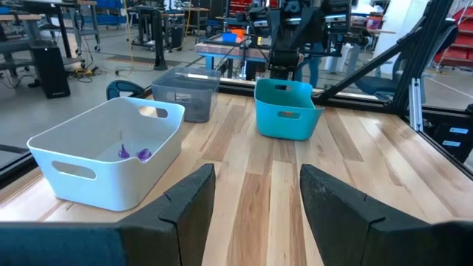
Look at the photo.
required lateral move for the teal bin @ column 288, row 114: Right
gripper approach offset of the teal bin @ column 288, row 114: 38.0 cm
the white bin @ column 100, row 180 separation from fingertips: 24.4 cm
